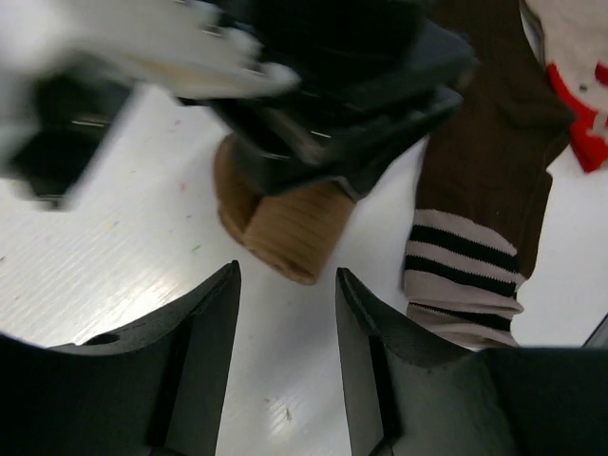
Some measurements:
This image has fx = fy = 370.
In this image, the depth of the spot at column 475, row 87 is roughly 10.0 inches.
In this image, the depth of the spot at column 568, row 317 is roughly 9.5 inches.
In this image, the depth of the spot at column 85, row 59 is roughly 2.8 inches.
